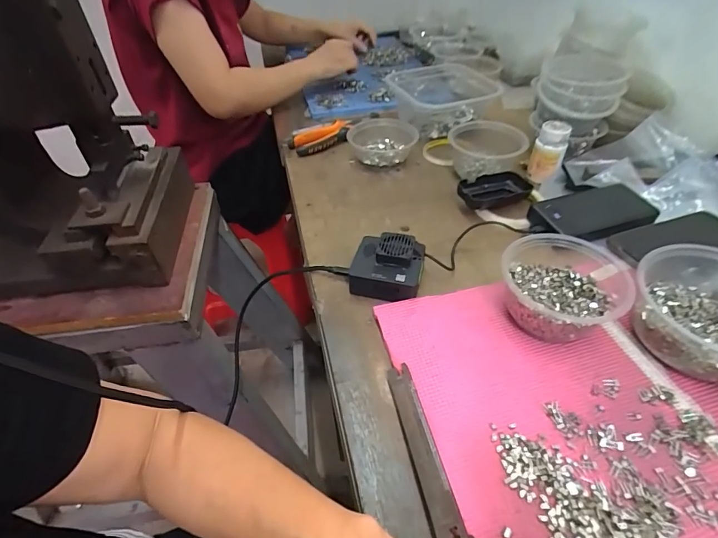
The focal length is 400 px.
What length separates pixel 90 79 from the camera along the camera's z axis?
44.0 centimetres

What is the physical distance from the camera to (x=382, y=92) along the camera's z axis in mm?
795

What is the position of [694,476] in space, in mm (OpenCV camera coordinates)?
(255, 158, 302)

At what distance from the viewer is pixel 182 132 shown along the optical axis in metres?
0.83

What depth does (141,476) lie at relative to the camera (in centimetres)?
28.9

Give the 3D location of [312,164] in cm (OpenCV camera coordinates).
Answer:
(-7.8, -17.6, 67.2)

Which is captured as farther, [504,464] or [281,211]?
[281,211]

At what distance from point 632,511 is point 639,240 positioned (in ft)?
1.10

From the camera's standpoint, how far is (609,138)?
600 millimetres

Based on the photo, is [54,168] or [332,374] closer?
[332,374]

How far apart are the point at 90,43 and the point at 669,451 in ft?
2.26

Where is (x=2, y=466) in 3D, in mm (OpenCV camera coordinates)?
(-173, 96, 193)

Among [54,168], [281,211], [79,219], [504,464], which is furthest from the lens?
[281,211]

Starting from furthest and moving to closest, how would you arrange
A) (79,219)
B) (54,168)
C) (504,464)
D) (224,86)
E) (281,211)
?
(281,211)
(224,86)
(54,168)
(79,219)
(504,464)

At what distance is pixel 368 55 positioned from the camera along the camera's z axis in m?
0.93

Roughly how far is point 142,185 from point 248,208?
48.5 centimetres

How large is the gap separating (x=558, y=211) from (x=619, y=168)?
0.441ft

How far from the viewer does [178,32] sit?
2.359 feet

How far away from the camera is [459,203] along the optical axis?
1.851 feet

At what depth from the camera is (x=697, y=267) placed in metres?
0.44

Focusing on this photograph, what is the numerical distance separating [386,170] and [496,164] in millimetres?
172

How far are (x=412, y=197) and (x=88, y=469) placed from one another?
49.1 centimetres

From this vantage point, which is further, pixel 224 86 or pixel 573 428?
pixel 224 86
